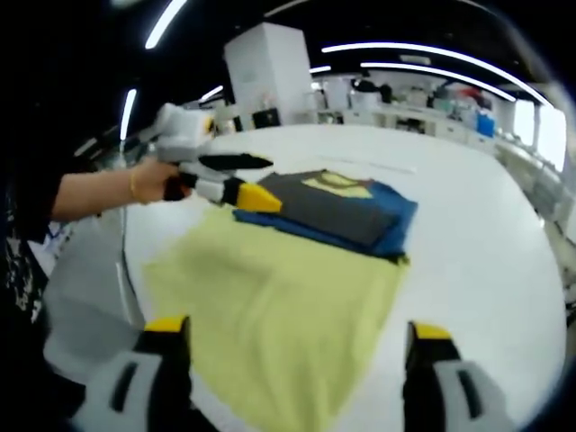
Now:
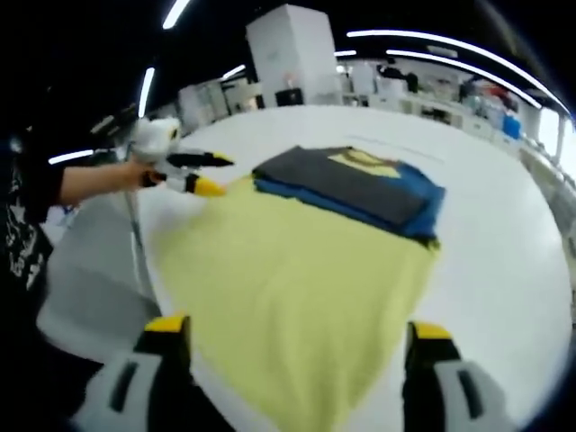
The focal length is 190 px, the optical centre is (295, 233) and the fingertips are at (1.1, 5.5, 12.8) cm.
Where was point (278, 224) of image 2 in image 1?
[256, 253]
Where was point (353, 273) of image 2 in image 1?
[325, 295]
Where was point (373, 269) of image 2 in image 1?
[344, 290]
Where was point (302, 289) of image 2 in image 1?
[280, 311]
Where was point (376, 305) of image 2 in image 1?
[348, 324]
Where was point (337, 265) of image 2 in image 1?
[310, 289]
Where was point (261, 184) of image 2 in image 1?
[239, 214]
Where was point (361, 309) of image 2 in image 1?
[334, 328]
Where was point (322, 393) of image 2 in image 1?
[305, 404]
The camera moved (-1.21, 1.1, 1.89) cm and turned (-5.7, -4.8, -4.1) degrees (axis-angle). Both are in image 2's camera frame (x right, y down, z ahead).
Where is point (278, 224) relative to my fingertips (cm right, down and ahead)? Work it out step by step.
Same point in image 1: (256, 253)
Lens distortion: small
Corrected for the turn = (256, 253) rotated by (5.7, 4.8, 4.1) degrees = (272, 232)
Shift in y = 232 - 224 = 8 px, too small to triangulate
Estimated depth ≈ 24.9 cm
Right of the camera = (x - centre x) × depth / focal length = (278 - 295) × 24.9 / 190 = -2.2 cm
Down from the camera = (y - centre y) × depth / focal length = (224 - 233) × 24.9 / 190 = -1.2 cm
From the fingertips = (right, down, depth) - fingertips = (-2.2, -1.2, 24.9) - (1.1, 5.5, 12.8) = (-3.3, -6.7, 12.1) cm
Between the fingers? no
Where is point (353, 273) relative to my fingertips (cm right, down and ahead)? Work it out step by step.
Same point in image 1: (325, 295)
Lens distortion: too large to triangulate
Estimated depth ≈ 17.8 cm
Right of the camera ≈ 5.7 cm
Down from the camera ≈ 4.0 cm
From the fingertips = (right, down, depth) - fingertips = (5.7, 4.0, 17.8) - (1.1, 5.5, 12.8) = (4.6, -1.5, 5.0) cm
Between the fingers? no
